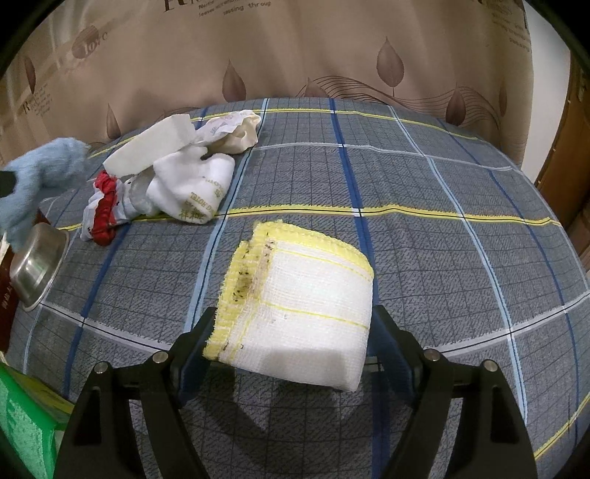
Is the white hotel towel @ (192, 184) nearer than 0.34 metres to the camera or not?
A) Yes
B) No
A

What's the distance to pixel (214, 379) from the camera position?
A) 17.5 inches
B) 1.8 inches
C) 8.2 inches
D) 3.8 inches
D

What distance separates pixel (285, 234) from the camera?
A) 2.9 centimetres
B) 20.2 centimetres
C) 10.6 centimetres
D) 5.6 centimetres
C

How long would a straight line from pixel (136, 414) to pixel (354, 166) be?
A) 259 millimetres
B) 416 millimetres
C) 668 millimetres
A

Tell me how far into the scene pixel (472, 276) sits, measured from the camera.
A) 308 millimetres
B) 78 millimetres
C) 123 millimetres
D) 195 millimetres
C

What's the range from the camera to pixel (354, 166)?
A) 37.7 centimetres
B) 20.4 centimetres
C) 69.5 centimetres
B

